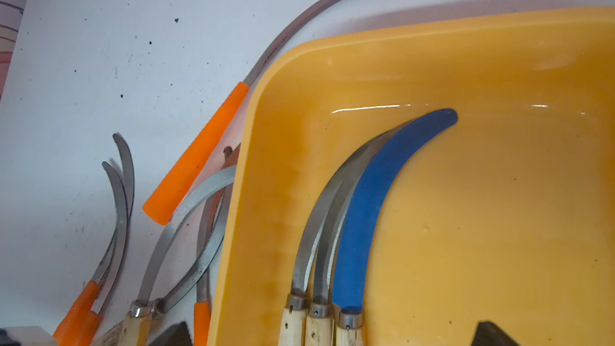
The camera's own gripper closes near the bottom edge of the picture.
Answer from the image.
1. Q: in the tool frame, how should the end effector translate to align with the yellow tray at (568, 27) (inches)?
right: 4.8, then up: 3.2
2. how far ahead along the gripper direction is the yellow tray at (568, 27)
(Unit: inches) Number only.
4.3
